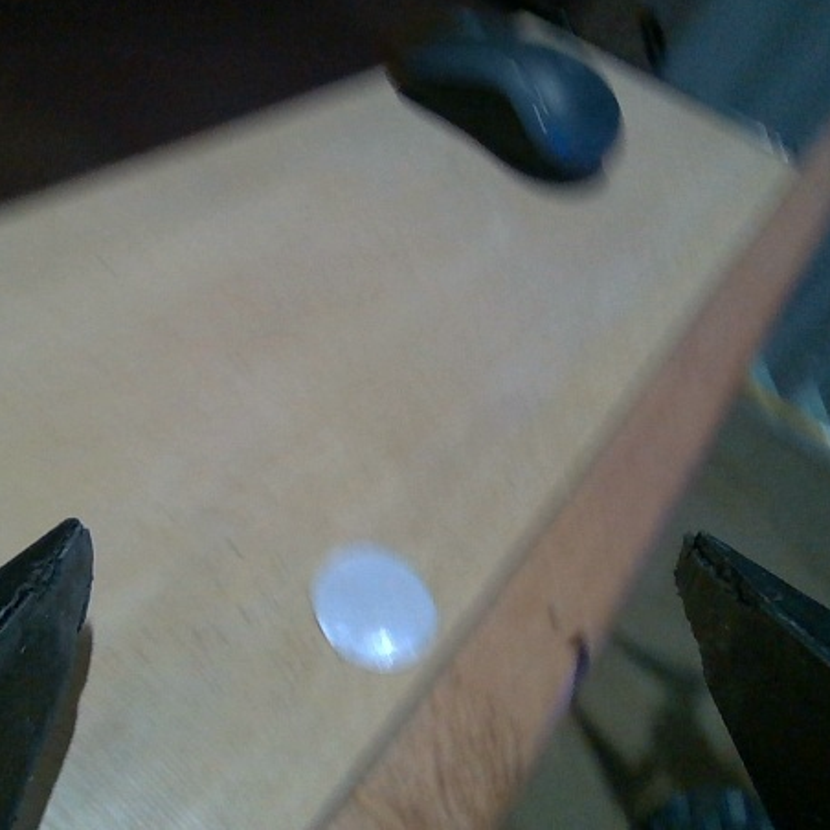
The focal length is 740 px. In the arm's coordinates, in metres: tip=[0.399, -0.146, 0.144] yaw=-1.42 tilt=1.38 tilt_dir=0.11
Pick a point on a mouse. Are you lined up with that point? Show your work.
Mouse: at (513, 105)
Spot straight below the gripper: (319, 696)
Gap right in the picture ~ 0.070 m
Gap up in the picture ~ 0.232 m
Picture right, in the arm's axes = (cos(yaw), sin(yaw)) = (cos(-1.42), sin(-1.42)) = (0.150, -0.989)
Picture up, in the arm's axes = (-sin(yaw), cos(yaw)) = (0.989, 0.150)
Move = gap right * picture right + gap up * picture up = 0.070 * (0.150, -0.989) + 0.232 * (0.989, 0.150) = (0.240, -0.034) m
Target = tip + move = (0.399, -0.146) + (0.240, -0.034) = (0.639, -0.180) m
Distance to move = sqrt(0.240**2 + (-0.034)**2) = 0.242 m
Lined up (within 0.02 m)? 0.242 >= 0.02, so no
